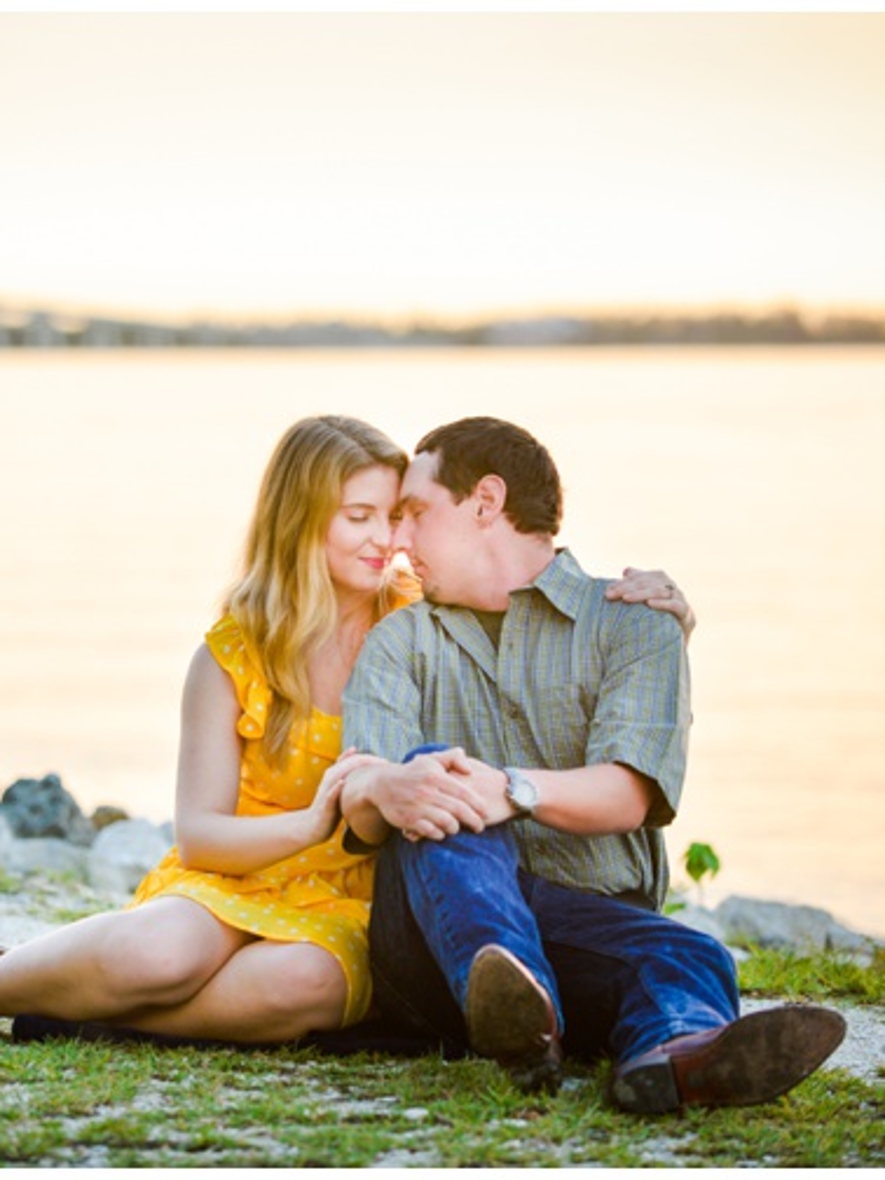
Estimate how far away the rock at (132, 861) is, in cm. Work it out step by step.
Edge pixels: (87, 852), (168, 851)
Real size ≈ 28.3 cm
Apparent size = √((168 − 87)² + (852 − 851)²) = 81 px
Focal length ≈ 2270 px
Distance from the camera = focal length × real size ÷ apparent size = 2270 × 28.3 ÷ 81 = 793.1 cm
